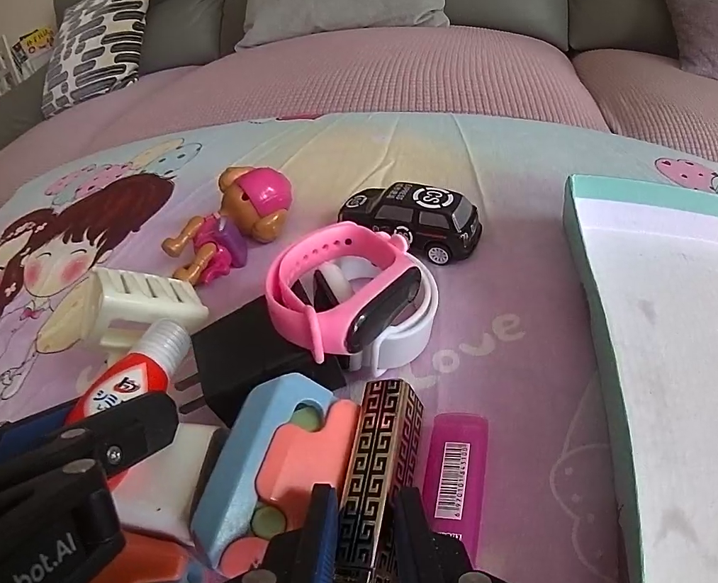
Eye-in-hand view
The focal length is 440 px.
Q: Is the separation between the surface at [103, 459] and the camera under 4 centimetres?
A: no
Q: Is the surface at [601, 78] or the surface at [508, 385] the nearer one? Reply in plain English.
A: I'd say the surface at [508, 385].
Q: ok so the surface at [425, 331] and the surface at [65, 205], which one is further away from the camera in this shot
Reply in plain English.
A: The surface at [65, 205] lies farther out.
Q: Which lies at a shorter distance from the camera: the surface at [619, 477] or the surface at [634, 370]? Reply in plain English.
A: The surface at [619, 477] is nearer the lens.
Q: Taking depth into account, what's the distance between the surface at [508, 385] and the surface at [425, 331]? Reply in plain English.
A: 3.7 centimetres
